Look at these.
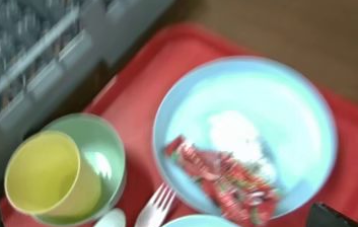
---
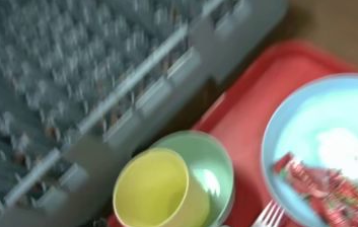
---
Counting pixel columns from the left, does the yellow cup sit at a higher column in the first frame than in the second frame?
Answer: No.
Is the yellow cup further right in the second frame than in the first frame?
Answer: Yes.
